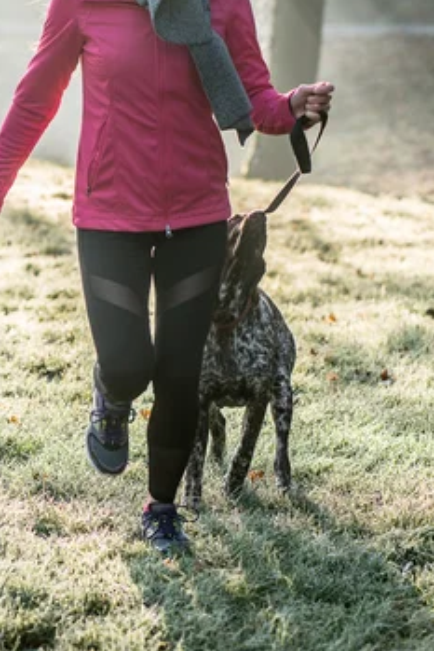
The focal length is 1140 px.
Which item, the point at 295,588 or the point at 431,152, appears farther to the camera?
the point at 431,152

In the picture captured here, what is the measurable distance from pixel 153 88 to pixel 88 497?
5.41ft

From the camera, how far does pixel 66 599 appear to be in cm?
355

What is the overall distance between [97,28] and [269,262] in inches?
195

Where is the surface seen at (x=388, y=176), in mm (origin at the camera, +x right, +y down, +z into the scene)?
(3120, -2714, 20680)

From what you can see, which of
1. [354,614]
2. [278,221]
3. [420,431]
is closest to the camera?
[354,614]

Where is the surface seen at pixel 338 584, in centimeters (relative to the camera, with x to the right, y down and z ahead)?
(39, 83, 375)

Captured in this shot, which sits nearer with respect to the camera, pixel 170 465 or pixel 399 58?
pixel 170 465

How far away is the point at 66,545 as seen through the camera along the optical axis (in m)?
3.94

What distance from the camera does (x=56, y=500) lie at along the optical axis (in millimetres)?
4388

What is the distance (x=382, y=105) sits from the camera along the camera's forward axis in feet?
84.9

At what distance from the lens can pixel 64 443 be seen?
16.2 ft

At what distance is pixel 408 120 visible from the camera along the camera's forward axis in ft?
80.1

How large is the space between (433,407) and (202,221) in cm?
230

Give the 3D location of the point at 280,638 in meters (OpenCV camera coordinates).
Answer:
(0.18, 0.91, 3.39)

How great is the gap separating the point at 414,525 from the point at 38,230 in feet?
19.0

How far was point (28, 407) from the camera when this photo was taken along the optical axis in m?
5.41

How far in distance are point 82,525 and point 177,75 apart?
1.65m

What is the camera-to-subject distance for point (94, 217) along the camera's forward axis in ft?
12.2

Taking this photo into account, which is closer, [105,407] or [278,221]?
[105,407]

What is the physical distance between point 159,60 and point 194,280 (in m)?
0.73

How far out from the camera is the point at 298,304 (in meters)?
7.52

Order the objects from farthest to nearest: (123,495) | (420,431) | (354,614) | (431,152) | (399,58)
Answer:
(399,58)
(431,152)
(420,431)
(123,495)
(354,614)
